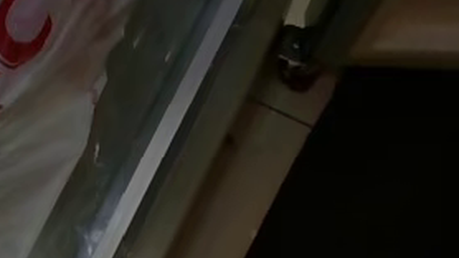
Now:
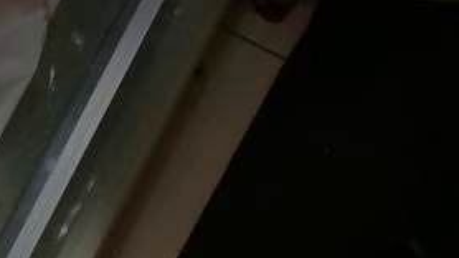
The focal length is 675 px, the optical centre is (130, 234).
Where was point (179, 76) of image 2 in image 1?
[210, 146]
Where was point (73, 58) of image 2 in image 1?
[117, 136]
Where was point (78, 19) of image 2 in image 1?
[121, 101]
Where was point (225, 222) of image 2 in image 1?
out of view
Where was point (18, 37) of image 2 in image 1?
[69, 120]
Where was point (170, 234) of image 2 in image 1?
out of view
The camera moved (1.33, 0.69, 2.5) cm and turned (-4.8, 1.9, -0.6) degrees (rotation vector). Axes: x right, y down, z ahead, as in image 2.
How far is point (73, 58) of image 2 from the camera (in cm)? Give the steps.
Match in image 1: (117, 136)
Lens distortion: small
With the camera's turn undone = (117, 136) rotated by (4.8, -1.9, 0.6) degrees = (96, 77)
Disparity in x = 96 - 73 = 23 px
Pixels from centre = 96 - 130 = -34 px
Depth = (focal length × move right - pixels from centre × move ahead) / disparity = (675 × 1.33 - (-34) × 2.5) / 23 = (897.75 - (-85)) / 23 = 982.75 / 23 = 42.7 cm
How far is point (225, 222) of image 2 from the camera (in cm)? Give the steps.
Match in image 1: out of view, so can't triangulate
Depth by eye ≈ 70.1 cm
